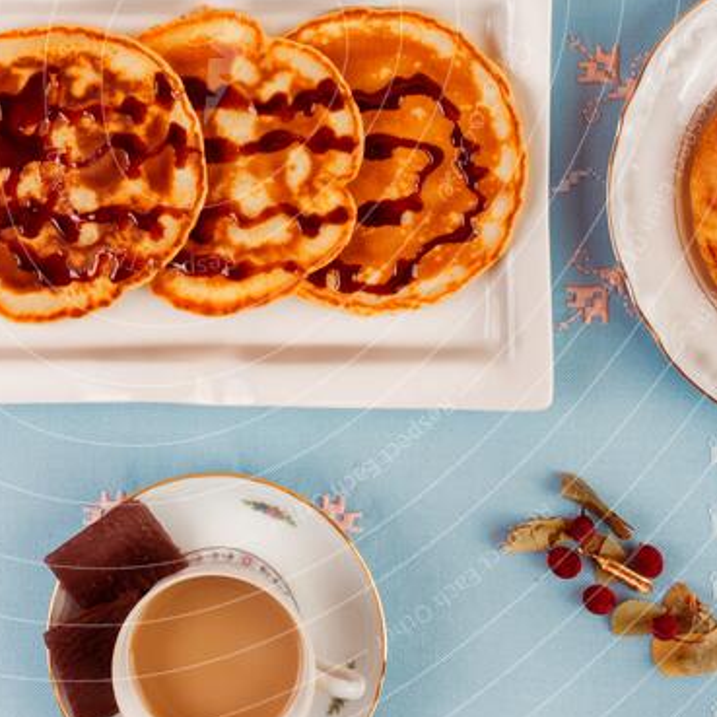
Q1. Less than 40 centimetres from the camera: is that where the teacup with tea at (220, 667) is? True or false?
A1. false

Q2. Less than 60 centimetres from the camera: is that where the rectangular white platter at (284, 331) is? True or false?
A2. false

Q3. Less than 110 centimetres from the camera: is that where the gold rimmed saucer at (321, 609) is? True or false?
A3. true

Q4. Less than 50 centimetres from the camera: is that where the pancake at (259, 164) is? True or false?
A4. false

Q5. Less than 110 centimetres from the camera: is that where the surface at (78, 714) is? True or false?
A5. true

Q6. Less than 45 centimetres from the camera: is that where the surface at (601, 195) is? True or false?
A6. false

